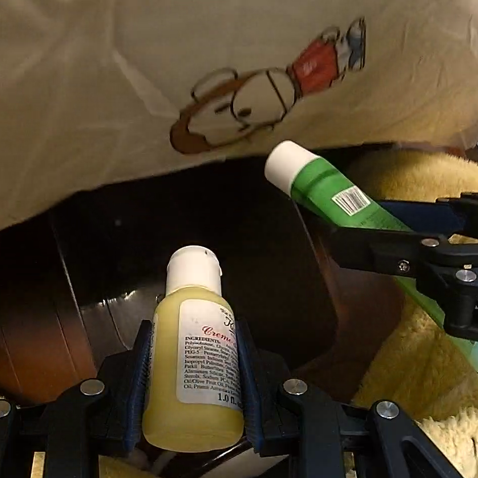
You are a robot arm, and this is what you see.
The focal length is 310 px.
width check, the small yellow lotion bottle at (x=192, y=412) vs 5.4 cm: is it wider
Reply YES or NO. NO.
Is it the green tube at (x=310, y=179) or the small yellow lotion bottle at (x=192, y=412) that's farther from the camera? the green tube
